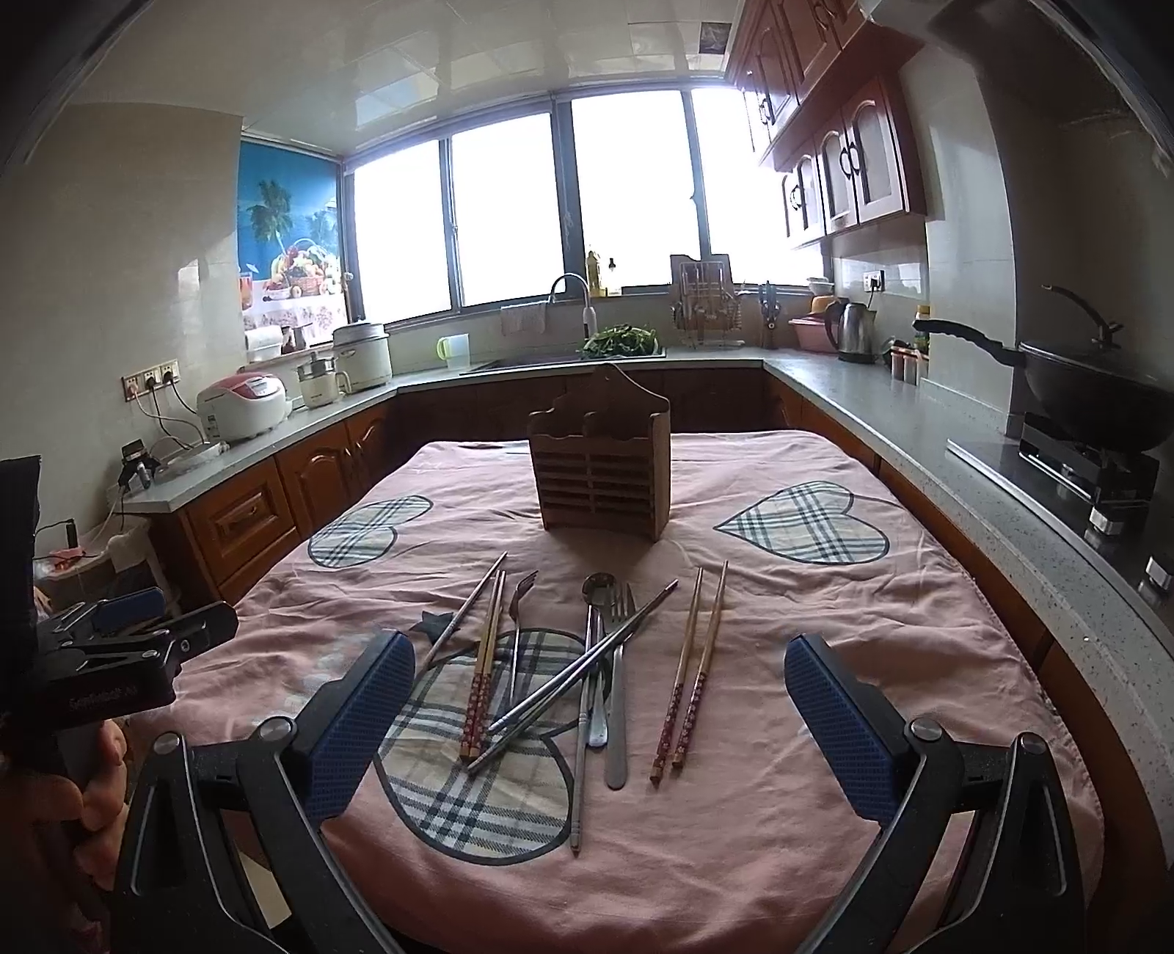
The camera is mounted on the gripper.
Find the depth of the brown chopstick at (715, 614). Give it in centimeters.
35.6

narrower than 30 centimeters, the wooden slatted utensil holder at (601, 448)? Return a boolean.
True

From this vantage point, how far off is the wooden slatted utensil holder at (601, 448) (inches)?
18.7

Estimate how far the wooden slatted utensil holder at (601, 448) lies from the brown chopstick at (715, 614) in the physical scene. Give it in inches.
8.3

